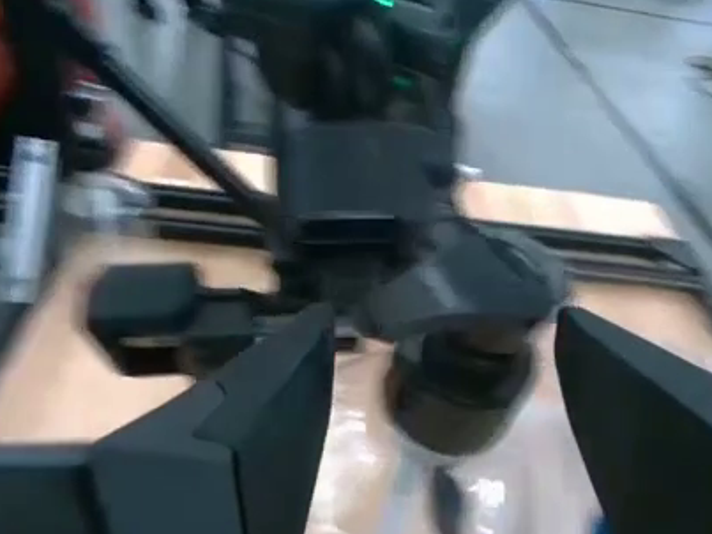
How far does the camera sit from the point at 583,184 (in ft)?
7.738

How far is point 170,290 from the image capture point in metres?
0.212

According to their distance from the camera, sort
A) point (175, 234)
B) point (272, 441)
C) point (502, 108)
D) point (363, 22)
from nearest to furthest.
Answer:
1. point (272, 441)
2. point (363, 22)
3. point (175, 234)
4. point (502, 108)

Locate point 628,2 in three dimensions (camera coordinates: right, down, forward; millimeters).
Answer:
(2223, -2156, 4453)

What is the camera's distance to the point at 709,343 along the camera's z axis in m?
0.615

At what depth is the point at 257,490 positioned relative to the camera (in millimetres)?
67

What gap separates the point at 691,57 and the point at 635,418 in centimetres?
464.1

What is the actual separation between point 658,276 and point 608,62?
10.978 feet

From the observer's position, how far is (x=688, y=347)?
608mm

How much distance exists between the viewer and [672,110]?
3098mm

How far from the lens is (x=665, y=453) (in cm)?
6.9

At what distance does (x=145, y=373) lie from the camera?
24.1 cm

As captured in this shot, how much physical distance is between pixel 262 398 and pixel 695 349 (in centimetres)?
66.4

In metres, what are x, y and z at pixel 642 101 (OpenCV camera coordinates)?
(1.626, -0.938, 3.119)

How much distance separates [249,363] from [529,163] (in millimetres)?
2517

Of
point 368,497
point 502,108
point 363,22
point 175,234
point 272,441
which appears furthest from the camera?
point 502,108

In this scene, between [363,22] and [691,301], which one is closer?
[363,22]

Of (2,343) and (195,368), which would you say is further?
(2,343)

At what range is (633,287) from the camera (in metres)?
0.671

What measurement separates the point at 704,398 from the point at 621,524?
2.6 cm

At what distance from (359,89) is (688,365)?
0.177 m

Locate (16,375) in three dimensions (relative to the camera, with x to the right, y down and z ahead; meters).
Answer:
(-0.275, 0.088, 0.486)

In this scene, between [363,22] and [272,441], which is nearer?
[272,441]
